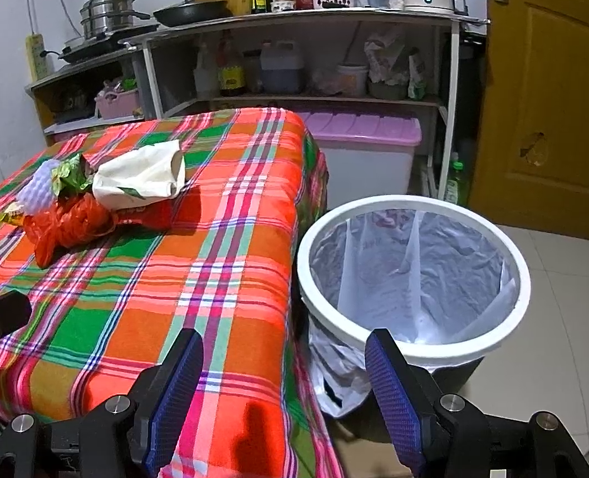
<question>Depth of the point at (214, 459) from the viewer? Roughly is fine.</question>
<answer>~15 centimetres.</answer>
<question>Could you figure out which of the point at (469, 320) and the point at (148, 172) is farther away?</question>
<answer>The point at (469, 320).</answer>
<question>Estimate depth: the point at (65, 147). Roughly is fine.</question>
<answer>~62 centimetres.</answer>
<question>Estimate the camera's range to the point at (364, 73). Roughly is fine.</question>
<answer>~118 centimetres.</answer>
<question>Order the point at (286, 298) and the point at (524, 198) by distance to the camera: which is closest?</question>
<answer>The point at (286, 298).</answer>
